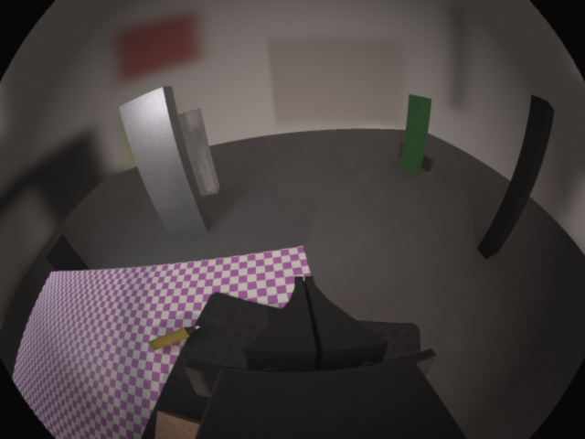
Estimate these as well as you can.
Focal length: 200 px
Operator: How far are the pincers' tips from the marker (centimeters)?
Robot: 26.9 centimetres.
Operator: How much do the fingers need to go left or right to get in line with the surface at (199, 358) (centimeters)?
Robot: 15.6 centimetres left.
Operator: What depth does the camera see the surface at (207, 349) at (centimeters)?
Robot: 25.6 centimetres.
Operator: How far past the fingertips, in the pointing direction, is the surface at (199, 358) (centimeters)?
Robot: 6.6 centimetres.
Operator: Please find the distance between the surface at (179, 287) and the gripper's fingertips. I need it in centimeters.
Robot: 32.7 centimetres.
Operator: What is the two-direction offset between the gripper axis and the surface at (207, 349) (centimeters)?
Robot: 14.4 centimetres left, then 16.5 centimetres down.
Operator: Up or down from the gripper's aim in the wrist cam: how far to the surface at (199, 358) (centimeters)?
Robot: 17.6 centimetres down.
